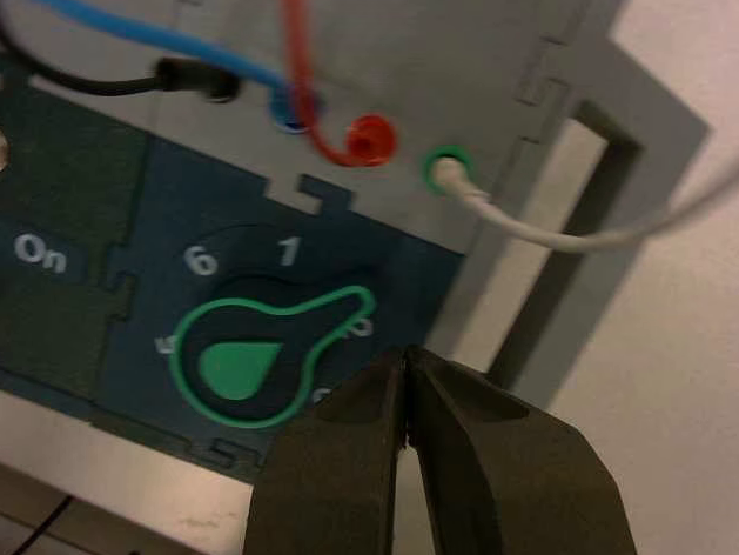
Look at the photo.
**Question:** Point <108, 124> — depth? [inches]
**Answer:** 5.7 in

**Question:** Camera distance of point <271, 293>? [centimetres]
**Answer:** 15.0 cm

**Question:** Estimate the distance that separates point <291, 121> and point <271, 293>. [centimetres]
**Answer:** 5.0 cm

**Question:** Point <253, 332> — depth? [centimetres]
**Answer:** 14.2 cm

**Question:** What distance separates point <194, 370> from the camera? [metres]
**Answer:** 0.147 m

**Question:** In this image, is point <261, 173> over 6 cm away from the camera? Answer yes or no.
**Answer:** yes

